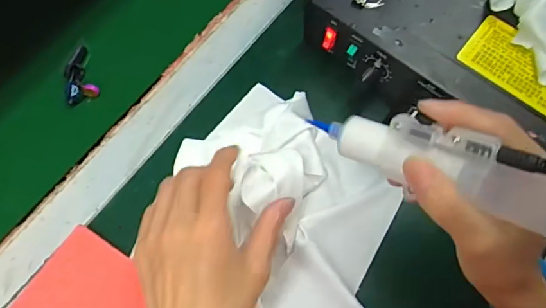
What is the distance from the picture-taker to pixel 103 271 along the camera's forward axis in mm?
339

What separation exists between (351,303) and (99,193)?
211mm

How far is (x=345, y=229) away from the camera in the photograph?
1.113ft

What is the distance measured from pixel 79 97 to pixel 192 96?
0.095 meters

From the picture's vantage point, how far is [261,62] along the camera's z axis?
0.396 m

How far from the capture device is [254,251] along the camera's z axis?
275 mm

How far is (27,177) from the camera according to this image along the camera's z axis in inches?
16.75

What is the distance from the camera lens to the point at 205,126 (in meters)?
0.377

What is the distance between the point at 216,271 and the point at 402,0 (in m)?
0.246

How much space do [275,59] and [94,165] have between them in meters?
0.175

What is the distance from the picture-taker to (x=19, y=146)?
0.415 meters

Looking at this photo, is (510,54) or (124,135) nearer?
(510,54)

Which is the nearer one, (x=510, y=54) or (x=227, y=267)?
(x=227, y=267)

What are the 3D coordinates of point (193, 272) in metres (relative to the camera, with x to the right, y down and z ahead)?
(-0.044, 0.066, 0.252)

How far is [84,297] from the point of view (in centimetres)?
33.4

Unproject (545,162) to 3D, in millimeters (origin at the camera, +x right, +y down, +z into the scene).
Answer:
(120, 4, 193)

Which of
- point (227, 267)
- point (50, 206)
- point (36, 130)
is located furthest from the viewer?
point (36, 130)

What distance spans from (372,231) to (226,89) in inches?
6.70

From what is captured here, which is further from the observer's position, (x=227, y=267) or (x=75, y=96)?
(x=75, y=96)

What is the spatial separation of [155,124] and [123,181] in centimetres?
5.3

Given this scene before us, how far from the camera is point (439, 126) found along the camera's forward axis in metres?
0.223

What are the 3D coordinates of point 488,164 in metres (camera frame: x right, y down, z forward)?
(0.100, 0.005, 0.205)

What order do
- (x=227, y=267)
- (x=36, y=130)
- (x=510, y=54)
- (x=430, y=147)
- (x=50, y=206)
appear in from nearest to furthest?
(x=430, y=147) → (x=227, y=267) → (x=510, y=54) → (x=50, y=206) → (x=36, y=130)
